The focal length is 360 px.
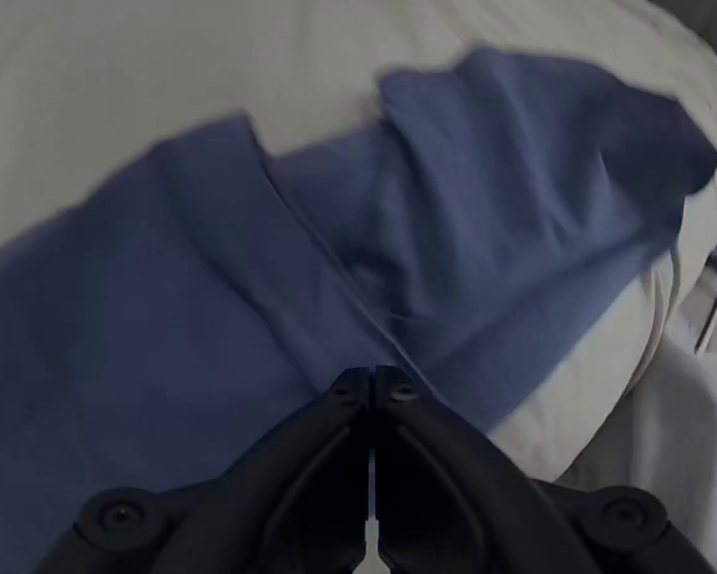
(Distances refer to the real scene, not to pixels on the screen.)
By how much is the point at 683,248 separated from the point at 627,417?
0.127 m

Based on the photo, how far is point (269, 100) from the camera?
0.614ft

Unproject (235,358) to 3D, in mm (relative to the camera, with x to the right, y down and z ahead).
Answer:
(-48, 29, 137)

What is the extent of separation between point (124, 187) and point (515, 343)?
0.200 metres

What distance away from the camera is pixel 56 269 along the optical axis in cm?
13.7

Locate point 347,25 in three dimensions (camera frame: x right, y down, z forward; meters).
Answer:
(-0.010, -0.200, 0.229)

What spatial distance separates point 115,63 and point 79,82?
31mm

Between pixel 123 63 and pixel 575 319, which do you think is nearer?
pixel 575 319

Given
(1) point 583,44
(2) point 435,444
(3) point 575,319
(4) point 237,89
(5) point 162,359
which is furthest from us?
(1) point 583,44

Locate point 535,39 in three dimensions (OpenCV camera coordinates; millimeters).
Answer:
(175, -234, 265)

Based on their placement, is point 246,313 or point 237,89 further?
point 237,89

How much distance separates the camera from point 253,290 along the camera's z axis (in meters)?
0.143

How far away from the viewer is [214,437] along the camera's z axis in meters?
0.126

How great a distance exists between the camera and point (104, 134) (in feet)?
0.542

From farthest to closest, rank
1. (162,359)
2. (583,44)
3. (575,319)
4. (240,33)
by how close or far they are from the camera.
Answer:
(583,44) > (240,33) > (575,319) > (162,359)

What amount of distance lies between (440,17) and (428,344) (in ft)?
0.931

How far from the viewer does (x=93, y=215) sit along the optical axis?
0.486 feet

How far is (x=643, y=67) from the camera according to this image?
29.0 cm

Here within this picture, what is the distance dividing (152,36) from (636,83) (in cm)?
47.2

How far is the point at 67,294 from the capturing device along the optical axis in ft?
0.439

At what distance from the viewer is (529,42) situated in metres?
0.258

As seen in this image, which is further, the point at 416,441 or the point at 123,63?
the point at 123,63

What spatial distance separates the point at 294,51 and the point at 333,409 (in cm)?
22.8
